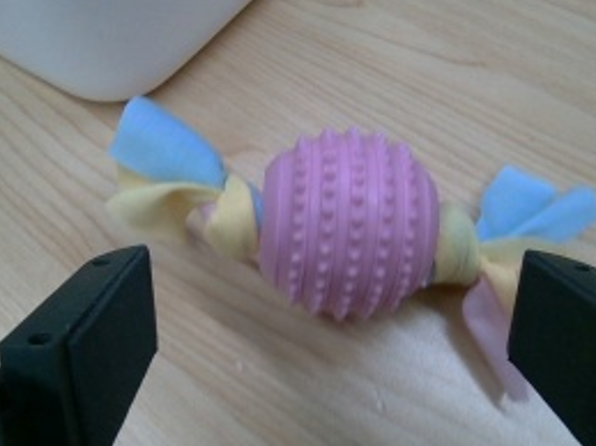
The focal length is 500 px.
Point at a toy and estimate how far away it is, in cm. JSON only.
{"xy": [350, 235], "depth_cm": 13.2}
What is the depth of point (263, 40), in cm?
22.7
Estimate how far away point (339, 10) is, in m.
0.235
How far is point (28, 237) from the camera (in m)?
0.185
